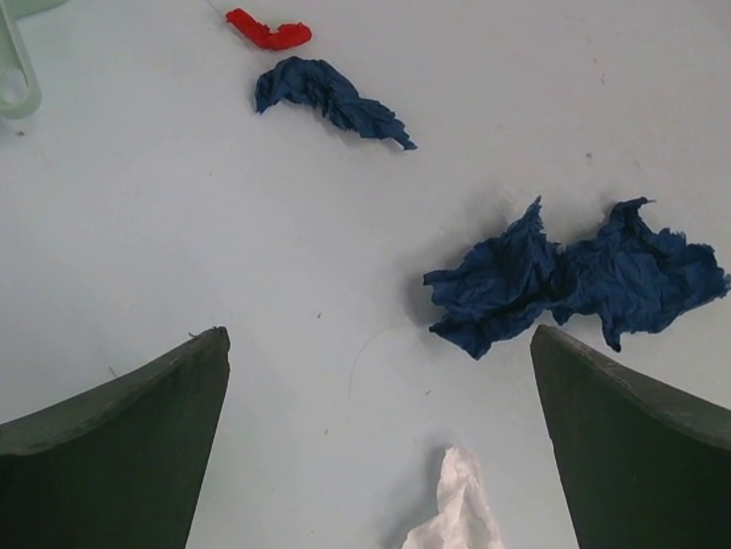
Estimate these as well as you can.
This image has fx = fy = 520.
**What is the depth value of the point at 145,438?**
About 9.9 centimetres

**Where along the depth axis is the scraps seen at 574,287, counting from the camera?**
About 31.2 centimetres

**the point at 285,231 further than 20 centimetres from cam**
Yes

**depth of the point at 322,395**
About 32.2 centimetres

**dist the scraps seen at 574,287 to the point at 285,231?**
About 18.2 centimetres

**What's the length of the vector from the point at 445,3 to the point at 145,438?**
About 35.0 centimetres

**What is the distance between the camera and the point at 664,43?**
About 36.9 centimetres

